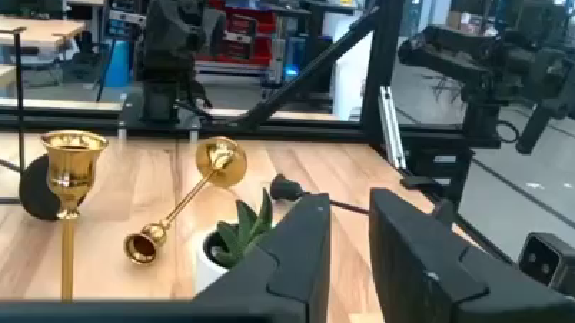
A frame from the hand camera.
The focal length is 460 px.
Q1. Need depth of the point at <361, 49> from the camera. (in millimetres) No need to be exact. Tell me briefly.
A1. About 861 millimeters from the camera.

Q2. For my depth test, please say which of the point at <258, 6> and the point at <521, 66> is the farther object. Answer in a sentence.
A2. The more distant is the point at <258, 6>.

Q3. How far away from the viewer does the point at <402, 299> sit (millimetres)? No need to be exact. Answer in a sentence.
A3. That's 82 millimeters.

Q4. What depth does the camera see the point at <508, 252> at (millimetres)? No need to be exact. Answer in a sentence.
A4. It's roughly 516 millimeters from the lens.

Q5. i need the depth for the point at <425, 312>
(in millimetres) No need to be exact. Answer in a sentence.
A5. It's about 71 millimeters away.

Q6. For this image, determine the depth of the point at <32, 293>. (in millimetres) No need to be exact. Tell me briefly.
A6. Maybe 375 millimeters.

